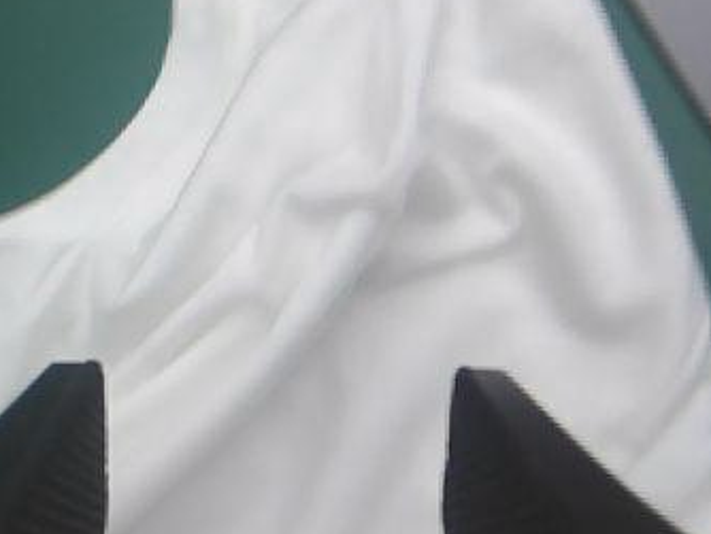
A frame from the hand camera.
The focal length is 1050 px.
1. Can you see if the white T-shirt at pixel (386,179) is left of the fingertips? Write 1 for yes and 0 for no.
0
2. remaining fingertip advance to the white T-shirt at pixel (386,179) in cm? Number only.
16.2
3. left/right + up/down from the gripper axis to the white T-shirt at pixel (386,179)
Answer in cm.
right: 3.1; down: 3.2
